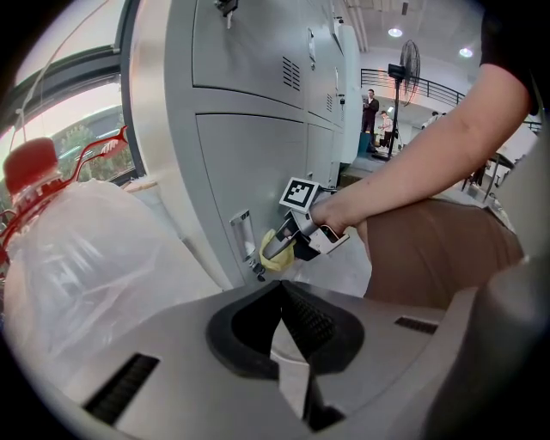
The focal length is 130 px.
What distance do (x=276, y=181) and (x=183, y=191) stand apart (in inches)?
7.03

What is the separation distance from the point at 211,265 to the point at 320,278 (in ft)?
1.315

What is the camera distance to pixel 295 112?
0.239 metres

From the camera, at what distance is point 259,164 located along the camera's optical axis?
0.211 meters

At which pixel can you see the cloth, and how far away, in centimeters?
[279, 258], 28.1 centimeters

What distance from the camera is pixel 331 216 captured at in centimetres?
23.5

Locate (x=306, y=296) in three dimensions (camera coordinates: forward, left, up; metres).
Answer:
(0.075, -0.019, -0.050)

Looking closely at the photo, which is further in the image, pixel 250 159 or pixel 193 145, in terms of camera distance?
pixel 250 159

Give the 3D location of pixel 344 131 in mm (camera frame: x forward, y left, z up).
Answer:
(670, -422, 542)

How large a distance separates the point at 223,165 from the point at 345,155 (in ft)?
3.059

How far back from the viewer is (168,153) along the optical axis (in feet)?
0.378

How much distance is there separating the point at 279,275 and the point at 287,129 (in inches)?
17.39

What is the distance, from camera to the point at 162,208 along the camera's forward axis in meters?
0.393

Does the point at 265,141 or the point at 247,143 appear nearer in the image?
the point at 247,143

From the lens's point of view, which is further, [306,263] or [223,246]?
[306,263]

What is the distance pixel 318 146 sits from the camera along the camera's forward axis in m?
0.397

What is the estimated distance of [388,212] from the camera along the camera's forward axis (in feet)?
0.624

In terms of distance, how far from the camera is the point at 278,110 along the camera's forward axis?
7.77 inches
